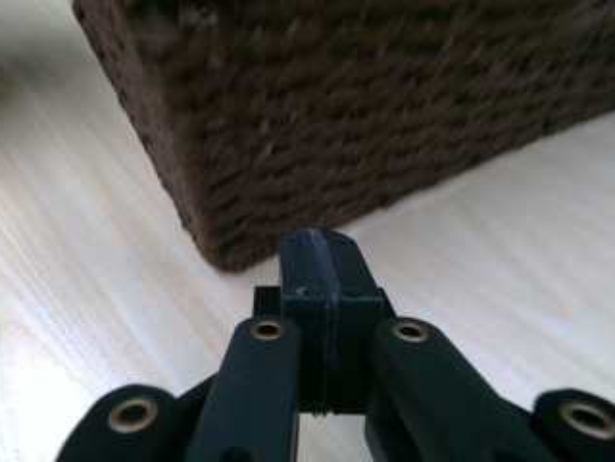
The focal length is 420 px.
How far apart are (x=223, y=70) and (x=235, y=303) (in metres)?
0.093

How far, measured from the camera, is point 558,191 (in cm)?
21.1

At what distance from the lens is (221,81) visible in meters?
0.107

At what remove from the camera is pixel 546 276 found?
0.183m

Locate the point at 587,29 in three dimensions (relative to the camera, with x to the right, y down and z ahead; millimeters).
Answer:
(109, -79, 173)

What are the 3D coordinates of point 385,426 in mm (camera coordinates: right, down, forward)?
(13, 34, 73)

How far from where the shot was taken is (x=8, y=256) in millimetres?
174

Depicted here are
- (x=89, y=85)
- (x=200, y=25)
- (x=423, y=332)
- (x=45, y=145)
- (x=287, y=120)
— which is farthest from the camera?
(x=89, y=85)

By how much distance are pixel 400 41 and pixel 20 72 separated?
0.255m

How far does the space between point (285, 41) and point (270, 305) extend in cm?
6.8

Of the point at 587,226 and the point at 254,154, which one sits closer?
the point at 254,154

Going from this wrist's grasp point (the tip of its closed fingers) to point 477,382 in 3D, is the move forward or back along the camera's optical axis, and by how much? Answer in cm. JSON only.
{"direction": "back", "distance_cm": 5.2}

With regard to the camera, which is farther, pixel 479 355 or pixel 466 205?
pixel 466 205

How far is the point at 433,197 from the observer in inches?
8.11

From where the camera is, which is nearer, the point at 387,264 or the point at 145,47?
the point at 145,47

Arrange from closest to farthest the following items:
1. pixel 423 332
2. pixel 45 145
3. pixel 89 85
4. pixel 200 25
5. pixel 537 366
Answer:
pixel 423 332, pixel 200 25, pixel 537 366, pixel 45 145, pixel 89 85

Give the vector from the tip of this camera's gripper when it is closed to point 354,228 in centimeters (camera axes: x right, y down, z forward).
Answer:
(2.2, -0.8, 8.0)

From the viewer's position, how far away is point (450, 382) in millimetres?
61

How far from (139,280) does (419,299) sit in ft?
0.380

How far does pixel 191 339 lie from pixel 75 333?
4.6cm

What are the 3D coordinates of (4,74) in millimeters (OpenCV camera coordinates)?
(-197, -102, 254)

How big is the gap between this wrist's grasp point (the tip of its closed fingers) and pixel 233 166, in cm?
3.9

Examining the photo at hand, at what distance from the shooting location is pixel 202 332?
15.8cm

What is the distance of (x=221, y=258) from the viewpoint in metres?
0.162

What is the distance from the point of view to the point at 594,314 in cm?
17.4

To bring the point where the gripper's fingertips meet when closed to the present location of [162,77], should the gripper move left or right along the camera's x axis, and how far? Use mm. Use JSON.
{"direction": "left", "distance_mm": 34}

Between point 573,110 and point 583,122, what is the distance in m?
0.023
